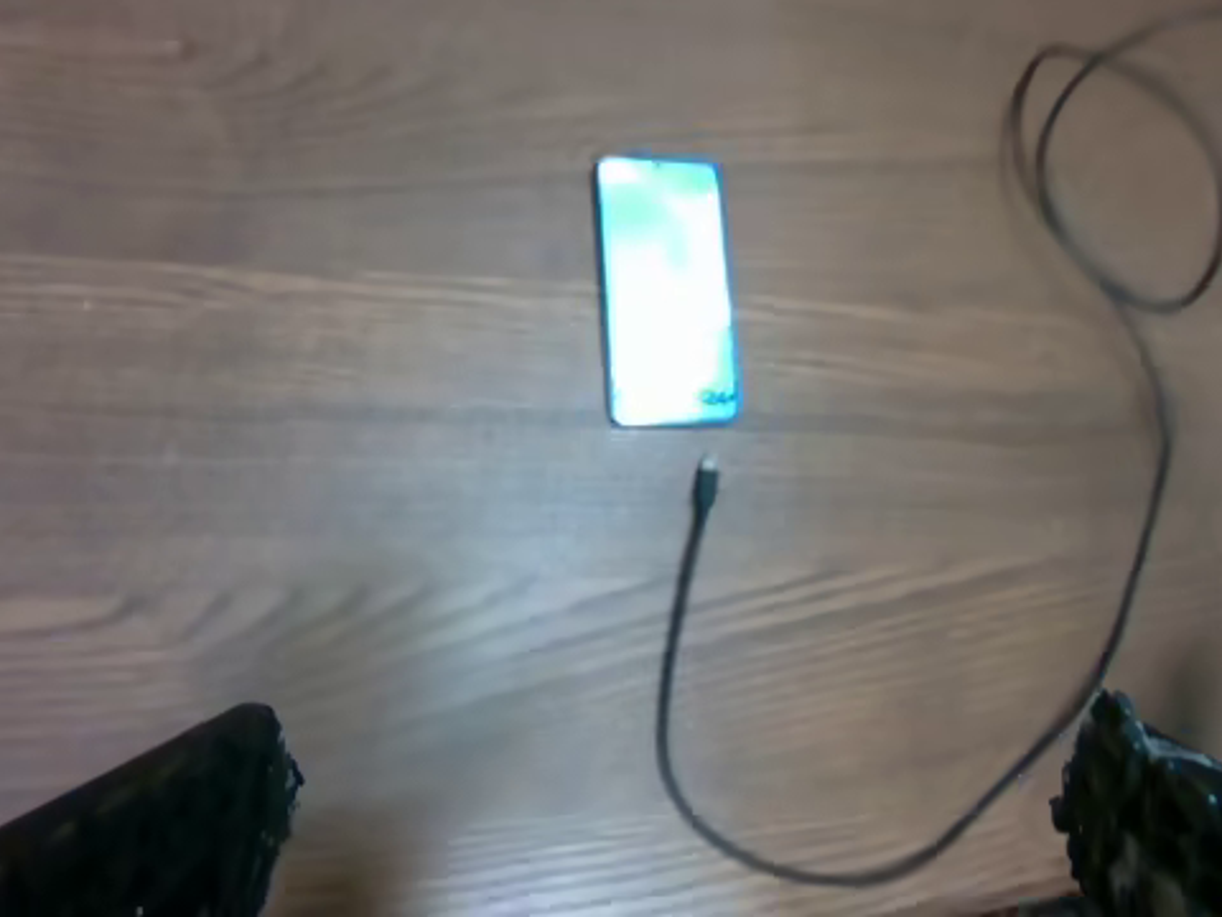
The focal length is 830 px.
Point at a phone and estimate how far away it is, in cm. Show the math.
Location: (660, 215)
Endpoints: (660, 159), (675, 423)
Size in pixels = √((675 - 660)² + (423 - 159)²) = 264 px
Physical size ≈ 15.5 cm
Depth = focal length · physical size / size in pixels = 830 · 15.5 / 264 = 48.7 cm
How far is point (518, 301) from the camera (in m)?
0.450
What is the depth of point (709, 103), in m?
0.500
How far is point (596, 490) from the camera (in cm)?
44.9
